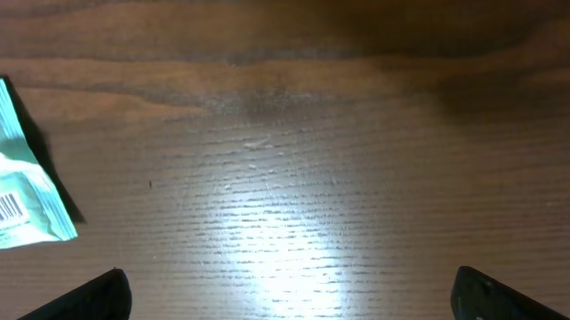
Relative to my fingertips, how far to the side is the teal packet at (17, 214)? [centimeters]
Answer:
It's 14.0 cm left.
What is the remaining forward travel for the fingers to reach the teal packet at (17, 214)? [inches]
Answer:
Approx. 2.8 in.
